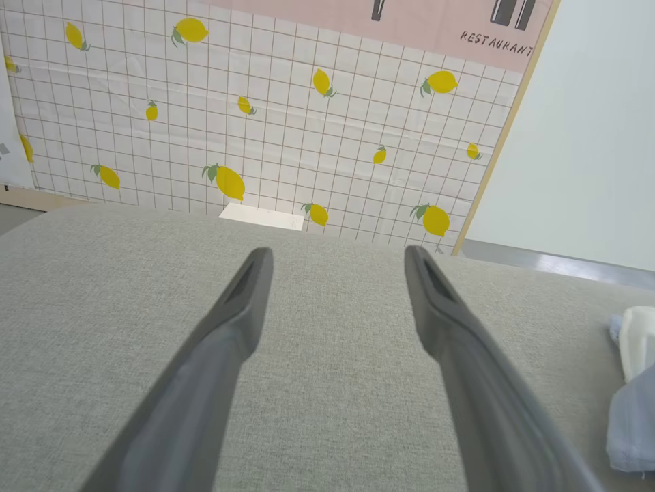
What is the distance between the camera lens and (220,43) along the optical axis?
2.435 feet

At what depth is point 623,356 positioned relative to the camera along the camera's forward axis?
12.02 inches

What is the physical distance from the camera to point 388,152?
864 millimetres

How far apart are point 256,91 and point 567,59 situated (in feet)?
2.803

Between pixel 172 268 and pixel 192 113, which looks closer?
pixel 172 268

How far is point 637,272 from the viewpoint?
1259 millimetres

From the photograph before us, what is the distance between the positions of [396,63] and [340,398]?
765 millimetres

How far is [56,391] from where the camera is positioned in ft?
0.654

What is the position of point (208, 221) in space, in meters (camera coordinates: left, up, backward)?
(0.153, 0.033, -0.424)

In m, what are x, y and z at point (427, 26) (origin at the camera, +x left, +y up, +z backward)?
(-0.223, 0.492, -0.721)

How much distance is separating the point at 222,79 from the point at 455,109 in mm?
574

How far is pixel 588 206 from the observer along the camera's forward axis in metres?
1.110

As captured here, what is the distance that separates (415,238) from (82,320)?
868 millimetres

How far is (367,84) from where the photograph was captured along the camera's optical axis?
783 millimetres

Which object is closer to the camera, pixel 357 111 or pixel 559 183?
pixel 357 111

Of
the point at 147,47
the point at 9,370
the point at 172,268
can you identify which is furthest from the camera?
the point at 147,47

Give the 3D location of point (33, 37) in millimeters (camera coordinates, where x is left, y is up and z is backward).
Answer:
(703, 496, -736)

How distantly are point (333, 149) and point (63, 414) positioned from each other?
779 mm

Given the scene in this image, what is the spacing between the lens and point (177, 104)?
814 mm

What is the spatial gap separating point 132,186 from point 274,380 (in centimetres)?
91.0

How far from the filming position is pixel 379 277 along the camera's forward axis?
368 millimetres

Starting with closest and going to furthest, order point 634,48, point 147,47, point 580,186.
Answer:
point 147,47
point 634,48
point 580,186

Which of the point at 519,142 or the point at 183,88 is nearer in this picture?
the point at 183,88
